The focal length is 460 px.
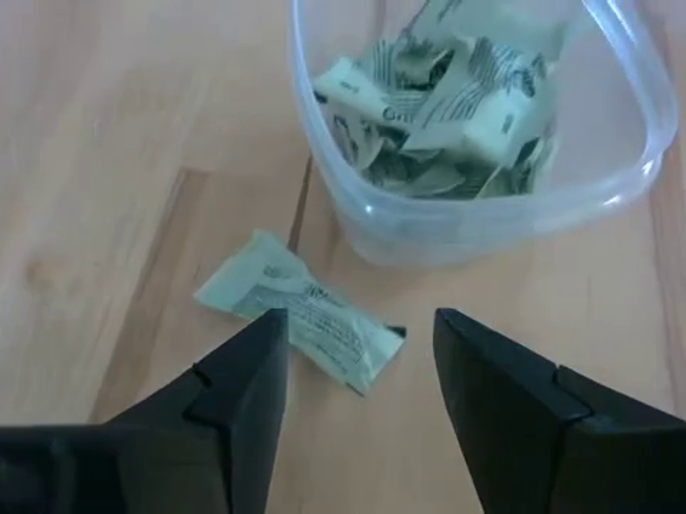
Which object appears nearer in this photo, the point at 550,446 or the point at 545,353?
the point at 550,446

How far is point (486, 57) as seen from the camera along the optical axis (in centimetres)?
11.0

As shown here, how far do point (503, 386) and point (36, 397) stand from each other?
0.128m

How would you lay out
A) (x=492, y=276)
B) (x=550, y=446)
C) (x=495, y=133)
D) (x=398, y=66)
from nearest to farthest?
(x=550, y=446) → (x=495, y=133) → (x=398, y=66) → (x=492, y=276)

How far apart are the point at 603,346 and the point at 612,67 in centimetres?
7.9

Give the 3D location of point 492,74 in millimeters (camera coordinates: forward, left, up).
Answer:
(108, -34, 42)

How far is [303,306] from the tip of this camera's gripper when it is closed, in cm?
3.0

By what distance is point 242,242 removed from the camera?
0.495 ft

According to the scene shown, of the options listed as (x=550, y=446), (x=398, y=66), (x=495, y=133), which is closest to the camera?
(x=550, y=446)

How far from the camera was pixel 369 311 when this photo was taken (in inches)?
5.66

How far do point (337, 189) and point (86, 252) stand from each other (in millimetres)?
94

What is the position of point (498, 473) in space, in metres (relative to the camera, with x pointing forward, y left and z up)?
(0.078, -0.026, -0.036)

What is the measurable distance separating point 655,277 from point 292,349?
0.118 metres

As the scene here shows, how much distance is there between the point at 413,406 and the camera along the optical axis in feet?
0.440

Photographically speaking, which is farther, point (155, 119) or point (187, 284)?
point (155, 119)

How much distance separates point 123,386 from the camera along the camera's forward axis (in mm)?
132

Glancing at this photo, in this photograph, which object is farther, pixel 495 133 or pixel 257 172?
pixel 257 172

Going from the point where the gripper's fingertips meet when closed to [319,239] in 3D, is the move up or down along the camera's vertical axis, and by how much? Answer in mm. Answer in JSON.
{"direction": "up", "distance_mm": 24}

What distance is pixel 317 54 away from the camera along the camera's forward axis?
0.596 feet

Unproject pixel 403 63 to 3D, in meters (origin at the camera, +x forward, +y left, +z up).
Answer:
(0.126, -0.016, 0.052)

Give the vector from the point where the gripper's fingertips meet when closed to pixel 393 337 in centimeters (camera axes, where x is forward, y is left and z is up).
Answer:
(2.5, -0.8, -0.5)

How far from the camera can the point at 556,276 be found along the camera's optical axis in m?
0.151

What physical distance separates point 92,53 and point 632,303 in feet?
0.701

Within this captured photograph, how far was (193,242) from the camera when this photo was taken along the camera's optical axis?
0.150 meters

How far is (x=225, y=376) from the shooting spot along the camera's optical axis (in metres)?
0.072

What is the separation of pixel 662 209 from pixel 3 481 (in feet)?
0.620

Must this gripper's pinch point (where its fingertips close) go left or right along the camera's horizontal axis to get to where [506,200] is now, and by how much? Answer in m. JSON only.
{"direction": "right", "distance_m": 0.028}
